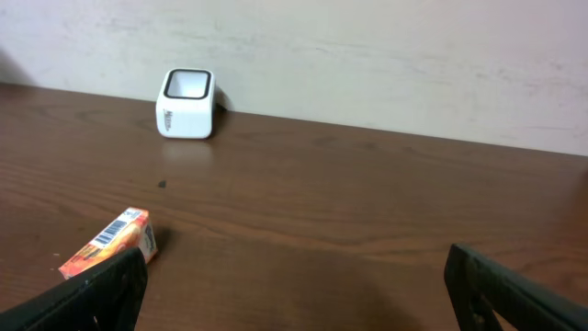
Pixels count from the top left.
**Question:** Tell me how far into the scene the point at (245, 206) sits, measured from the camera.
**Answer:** 14.4 in

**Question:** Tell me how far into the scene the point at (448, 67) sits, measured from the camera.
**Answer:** 20.0 in

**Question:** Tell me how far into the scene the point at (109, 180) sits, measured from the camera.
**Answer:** 15.2 in

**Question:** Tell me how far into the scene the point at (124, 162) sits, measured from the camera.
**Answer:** 16.7 in

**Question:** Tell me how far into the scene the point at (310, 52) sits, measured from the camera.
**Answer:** 20.8 in

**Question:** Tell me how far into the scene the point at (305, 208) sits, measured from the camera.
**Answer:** 14.6 in

